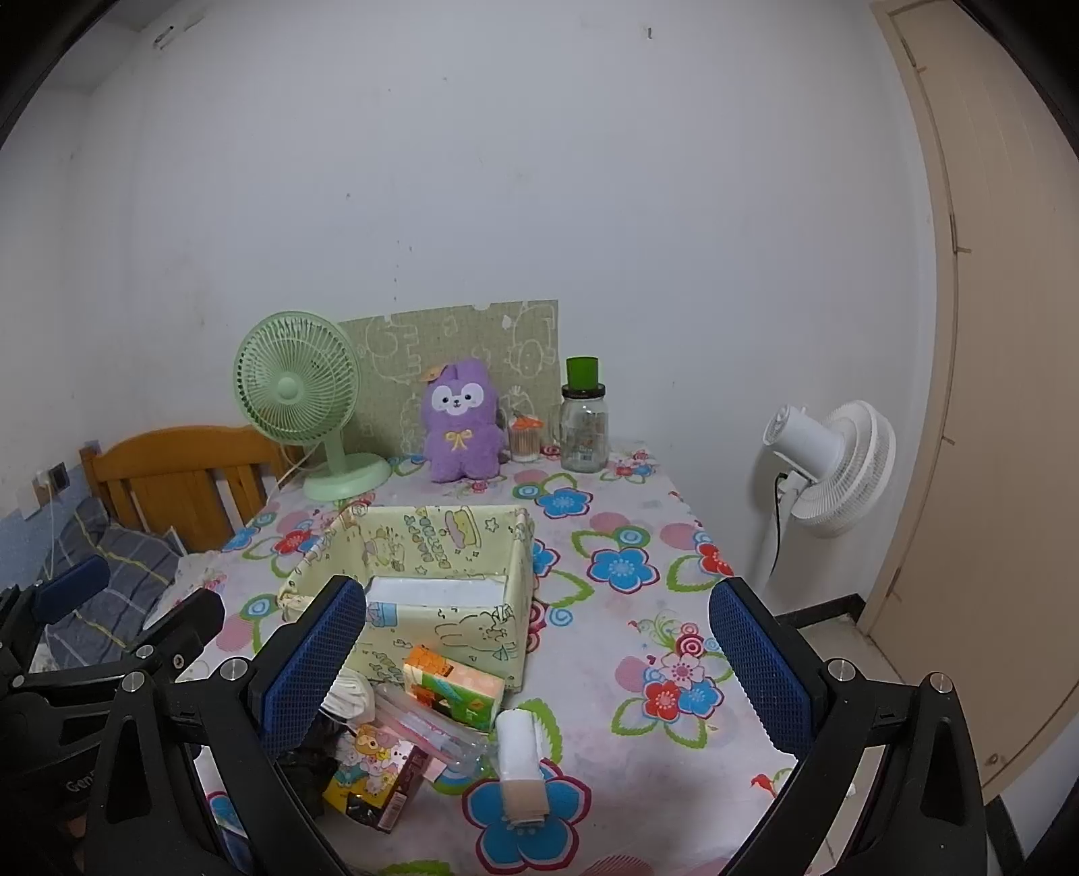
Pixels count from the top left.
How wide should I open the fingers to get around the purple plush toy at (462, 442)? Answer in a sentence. The purple plush toy at (462, 442) measures 125 millimeters across.
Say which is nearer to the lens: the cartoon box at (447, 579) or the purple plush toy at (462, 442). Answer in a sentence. Comparing the cartoon box at (447, 579) with the purple plush toy at (462, 442), the nearer to the camera is the cartoon box.
